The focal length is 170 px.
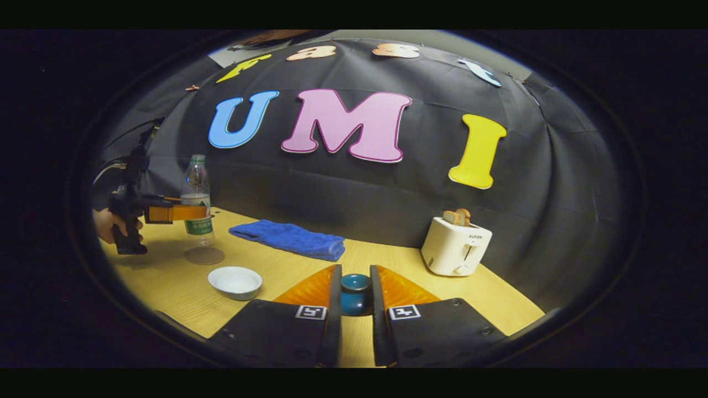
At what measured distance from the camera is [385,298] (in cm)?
8.8

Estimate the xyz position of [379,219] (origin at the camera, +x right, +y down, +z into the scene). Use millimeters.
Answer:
(78, 24, 514)

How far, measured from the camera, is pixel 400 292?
0.093m

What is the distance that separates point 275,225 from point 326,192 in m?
0.205

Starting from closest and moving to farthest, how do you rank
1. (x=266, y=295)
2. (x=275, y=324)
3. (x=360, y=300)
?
(x=275, y=324) → (x=360, y=300) → (x=266, y=295)

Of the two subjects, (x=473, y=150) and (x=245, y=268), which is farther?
(x=473, y=150)

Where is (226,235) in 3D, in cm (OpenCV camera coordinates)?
(-37.0, 7.7, 36.8)

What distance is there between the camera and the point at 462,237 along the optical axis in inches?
12.12

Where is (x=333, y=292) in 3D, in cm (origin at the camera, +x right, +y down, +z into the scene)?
(-1.3, 5.7, 9.4)

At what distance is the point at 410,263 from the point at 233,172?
28.47 inches

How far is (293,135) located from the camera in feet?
1.466

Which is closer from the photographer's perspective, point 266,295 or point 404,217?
point 266,295

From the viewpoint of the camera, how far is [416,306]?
6.7 cm

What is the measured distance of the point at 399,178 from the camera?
46.6 cm

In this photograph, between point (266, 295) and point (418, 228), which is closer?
point (266, 295)

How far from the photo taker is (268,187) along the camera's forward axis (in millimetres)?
514

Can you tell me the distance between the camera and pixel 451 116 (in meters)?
0.375

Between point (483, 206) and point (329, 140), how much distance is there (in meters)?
0.563

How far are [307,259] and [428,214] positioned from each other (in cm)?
38.4

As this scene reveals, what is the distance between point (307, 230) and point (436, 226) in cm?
40.9

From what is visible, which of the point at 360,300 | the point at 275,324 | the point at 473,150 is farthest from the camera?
the point at 473,150

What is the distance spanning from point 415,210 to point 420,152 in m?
0.201

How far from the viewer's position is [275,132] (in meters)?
0.447
